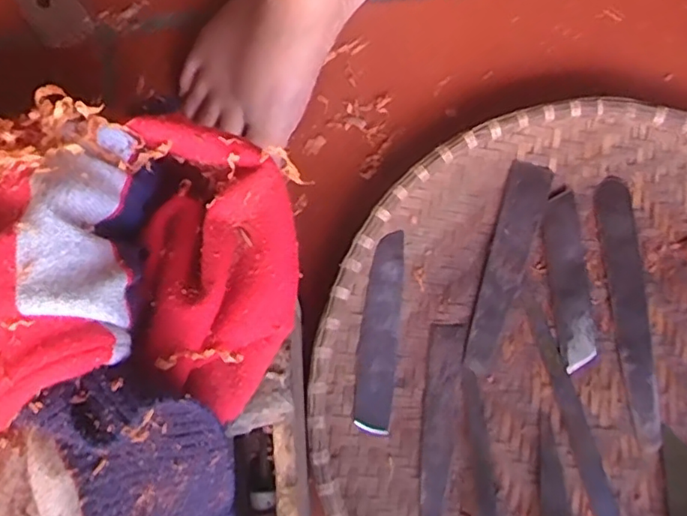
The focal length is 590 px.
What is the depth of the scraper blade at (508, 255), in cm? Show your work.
Opposite edges: (533, 163), (478, 375)
Actual span ~ 13.1 cm
Apparent span = sqrt((533 - 478)**2 + (375 - 163)**2) = 219 px
Distance from the camera = focal length * actual span / apparent span = 590 * 13.1 / 219 = 35.3 cm
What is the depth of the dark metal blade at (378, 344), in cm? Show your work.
Opposite edges: (386, 235), (370, 433)
Actual span ~ 11.4 cm
Apparent span = sqrt((386 - 370)**2 + (433 - 235)**2) = 199 px
Distance from the camera = focal length * actual span / apparent span = 590 * 11.4 / 199 = 33.8 cm
